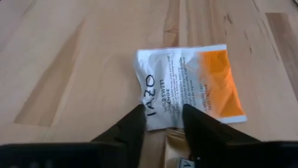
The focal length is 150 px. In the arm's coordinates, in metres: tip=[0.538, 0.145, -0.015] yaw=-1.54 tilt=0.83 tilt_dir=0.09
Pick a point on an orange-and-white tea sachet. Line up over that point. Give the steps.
Orange-and-white tea sachet: at (186, 89)
Where the gripper would land: (166, 109)
Gap right in the image: about 0.012 m
Gap up in the image: about 0.007 m
Image right, in the arm's axes = (cos(yaw), sin(yaw)) = (cos(-1.54), sin(-1.54)) = (0.031, -1.000)
Image up, in the arm's axes = (-sin(yaw), cos(yaw)) = (1.000, 0.031)
Move = gap right * image right + gap up * image up = 0.012 * (0.031, -1.000) + 0.007 * (1.000, 0.031) = (0.007, -0.012) m
Goal = tip + move = (0.538, 0.145) + (0.007, -0.012) = (0.545, 0.133) m
Distance to move = sqrt(0.007^2 + (-0.012)^2) = 0.014 m
Lined up to begin with (within 0.02 m)? 0.014 < 0.02, so yes
